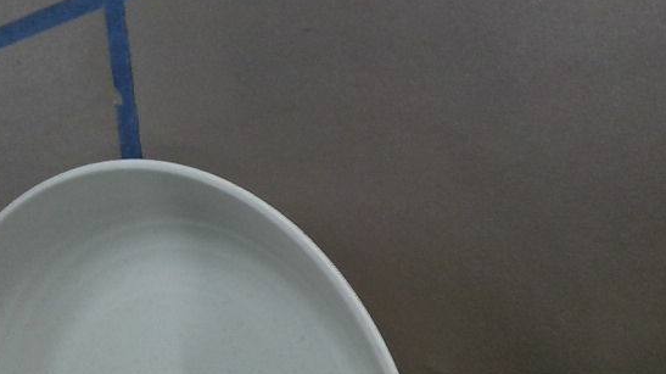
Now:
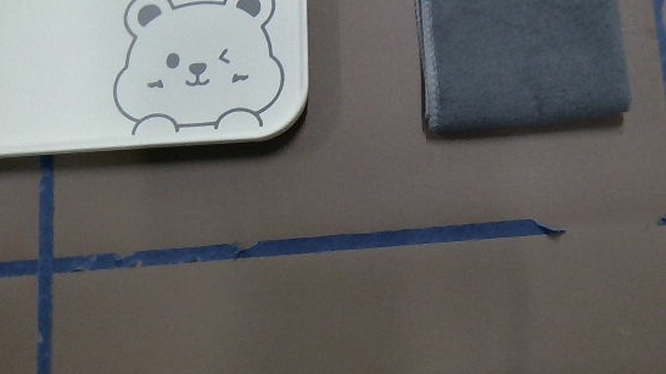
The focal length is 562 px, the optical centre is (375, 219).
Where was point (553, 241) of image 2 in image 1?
out of view
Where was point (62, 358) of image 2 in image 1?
[153, 120]
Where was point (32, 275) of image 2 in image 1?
[97, 10]
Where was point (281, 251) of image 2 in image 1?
out of view
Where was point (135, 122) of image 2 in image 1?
out of view
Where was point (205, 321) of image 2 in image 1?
[364, 7]
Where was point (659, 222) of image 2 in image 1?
out of view
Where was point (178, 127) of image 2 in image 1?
out of view
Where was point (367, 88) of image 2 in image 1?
out of view
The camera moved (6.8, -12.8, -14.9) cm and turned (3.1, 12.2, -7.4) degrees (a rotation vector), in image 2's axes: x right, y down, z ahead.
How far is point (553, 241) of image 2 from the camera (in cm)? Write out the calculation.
In image 1: out of view, so can't triangulate
Estimated depth ≈ 33.2 cm
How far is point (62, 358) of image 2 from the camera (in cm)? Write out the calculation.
In image 1: (153, 120)
Lens distortion: small
With the camera's turn undone = (153, 120) rotated by (-3.1, -12.2, 7.4) degrees = (18, 103)
Disparity in y = 103 − 358 = -255 px
Pixels from centre = 103 − 219 = -116 px
Depth = (focal length × move down − pixels from centre × move ahead) ÷ disparity = (562 × (-12.8) − (-116) × (-14.9)) ÷ (-255) = (-7193.6 − 1728.4) ÷ (-255) = -8922 ÷ (-255) = 35.0 cm
